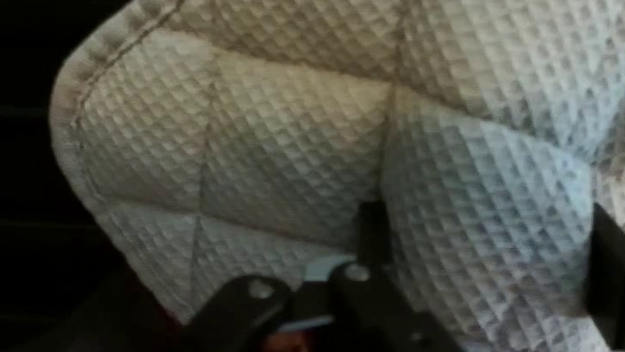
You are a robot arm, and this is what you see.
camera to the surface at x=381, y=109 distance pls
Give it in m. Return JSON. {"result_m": 0.153}
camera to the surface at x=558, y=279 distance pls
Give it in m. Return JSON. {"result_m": 0.143}
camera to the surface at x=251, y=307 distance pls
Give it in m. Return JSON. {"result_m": 0.113}
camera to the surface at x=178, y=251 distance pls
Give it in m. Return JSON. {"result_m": 0.180}
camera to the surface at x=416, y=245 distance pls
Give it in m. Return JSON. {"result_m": 0.147}
